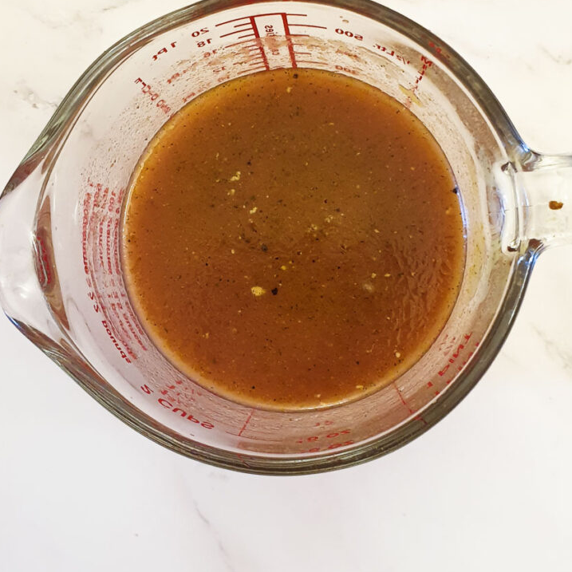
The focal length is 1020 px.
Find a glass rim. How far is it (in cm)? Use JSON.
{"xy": [478, 357], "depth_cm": 27.5}
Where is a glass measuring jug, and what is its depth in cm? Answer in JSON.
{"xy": [221, 49], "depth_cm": 30.2}
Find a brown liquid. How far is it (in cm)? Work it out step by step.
Location: (294, 238)
Opposite edges: (123, 246), (463, 230)
Size in the image = sqrt((463 - 123)^2 + (246 - 230)^2) = 340 px
Actual size ≈ 10.2 cm
Distance = focal length * actual size / size in the image = 1020 * 10.2 / 340 = 30.6 cm
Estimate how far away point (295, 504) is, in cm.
33.9
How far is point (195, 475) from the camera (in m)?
0.34
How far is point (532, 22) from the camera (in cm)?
33.6
